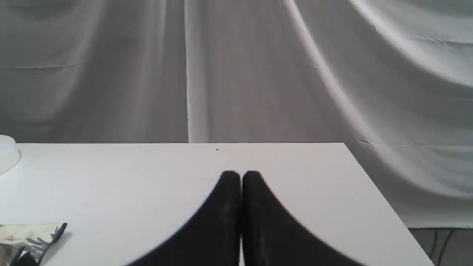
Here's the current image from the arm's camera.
The fan seen at (33, 236): still ahead of the fingertips after they advance 0.1 m in the direction they face? Format: JSON Answer: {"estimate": true}
The gripper needs to line up with the fan seen at (33, 236); what side-to-side move does that take, in meters? Format: JSON Use signs: + is left. Answer: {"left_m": 0.261}
wrist cam says up or down from the tool axis for the fan seen at (33, 236)? Format: JSON Answer: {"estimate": "down"}
